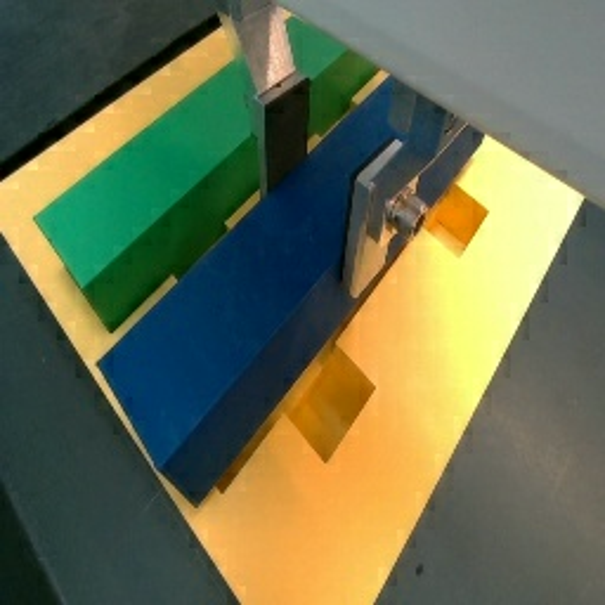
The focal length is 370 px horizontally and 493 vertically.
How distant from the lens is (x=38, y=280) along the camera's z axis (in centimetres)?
17.1

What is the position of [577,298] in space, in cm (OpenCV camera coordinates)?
(18.5, -0.3, 24.0)

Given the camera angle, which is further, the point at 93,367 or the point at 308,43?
the point at 308,43

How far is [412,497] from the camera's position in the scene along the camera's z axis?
0.138 metres

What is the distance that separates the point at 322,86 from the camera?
199 millimetres

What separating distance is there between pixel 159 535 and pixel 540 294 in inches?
9.90

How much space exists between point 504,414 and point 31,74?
0.355m

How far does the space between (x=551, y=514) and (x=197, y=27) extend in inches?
14.60

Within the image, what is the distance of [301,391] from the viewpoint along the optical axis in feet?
0.527

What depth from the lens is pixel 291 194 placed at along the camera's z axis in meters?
0.143

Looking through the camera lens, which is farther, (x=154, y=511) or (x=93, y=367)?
(x=154, y=511)

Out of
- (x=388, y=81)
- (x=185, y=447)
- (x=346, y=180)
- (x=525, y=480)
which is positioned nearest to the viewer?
(x=185, y=447)

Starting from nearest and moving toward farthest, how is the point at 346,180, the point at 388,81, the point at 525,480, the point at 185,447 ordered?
the point at 185,447 < the point at 346,180 < the point at 388,81 < the point at 525,480

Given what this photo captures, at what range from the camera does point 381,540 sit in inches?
5.21

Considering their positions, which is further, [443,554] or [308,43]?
[308,43]

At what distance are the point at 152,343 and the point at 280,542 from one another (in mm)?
69

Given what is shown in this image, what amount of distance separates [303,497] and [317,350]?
42 mm

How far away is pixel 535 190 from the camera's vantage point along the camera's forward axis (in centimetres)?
20.3

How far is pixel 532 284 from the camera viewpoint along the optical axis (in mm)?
178

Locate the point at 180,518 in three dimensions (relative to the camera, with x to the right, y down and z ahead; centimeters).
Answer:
(-5.7, 7.9, 18.2)

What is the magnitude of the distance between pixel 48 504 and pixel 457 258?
8.78 inches

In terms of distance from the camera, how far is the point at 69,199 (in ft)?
0.504

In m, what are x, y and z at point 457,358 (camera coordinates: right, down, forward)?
(0.071, 0.017, 0.162)
